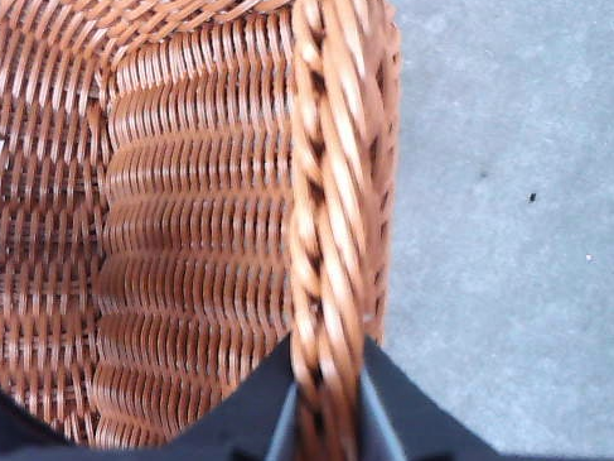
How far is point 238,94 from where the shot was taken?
0.683 ft

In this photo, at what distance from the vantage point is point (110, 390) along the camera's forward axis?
0.23m

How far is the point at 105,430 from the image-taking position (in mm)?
228

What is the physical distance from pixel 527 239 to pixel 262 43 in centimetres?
14.1

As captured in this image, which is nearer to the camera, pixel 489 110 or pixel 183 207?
pixel 183 207

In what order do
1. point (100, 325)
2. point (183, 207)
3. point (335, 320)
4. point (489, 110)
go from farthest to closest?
point (489, 110)
point (100, 325)
point (183, 207)
point (335, 320)

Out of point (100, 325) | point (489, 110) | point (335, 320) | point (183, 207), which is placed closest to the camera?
point (335, 320)

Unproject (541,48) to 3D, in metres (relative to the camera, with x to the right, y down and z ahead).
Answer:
(0.108, -0.084, 0.259)

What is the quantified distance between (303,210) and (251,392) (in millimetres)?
33

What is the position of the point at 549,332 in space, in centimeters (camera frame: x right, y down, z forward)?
(10.3, 4.4, 23.9)

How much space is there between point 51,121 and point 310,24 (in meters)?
0.17

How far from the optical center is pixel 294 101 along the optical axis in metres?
0.11

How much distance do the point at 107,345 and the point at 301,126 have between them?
165mm

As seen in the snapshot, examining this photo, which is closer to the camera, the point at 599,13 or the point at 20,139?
the point at 20,139

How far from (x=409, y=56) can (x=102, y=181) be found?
0.16 metres

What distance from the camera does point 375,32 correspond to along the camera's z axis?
110mm

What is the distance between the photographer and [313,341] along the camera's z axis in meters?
0.10

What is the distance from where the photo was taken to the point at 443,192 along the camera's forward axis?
26.6 centimetres

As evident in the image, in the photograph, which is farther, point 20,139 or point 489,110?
point 489,110

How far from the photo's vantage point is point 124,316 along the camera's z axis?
230mm

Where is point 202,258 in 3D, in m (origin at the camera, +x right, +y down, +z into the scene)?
(-0.037, 0.010, 0.205)

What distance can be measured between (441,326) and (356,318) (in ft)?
0.55

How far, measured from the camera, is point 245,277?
19.0cm
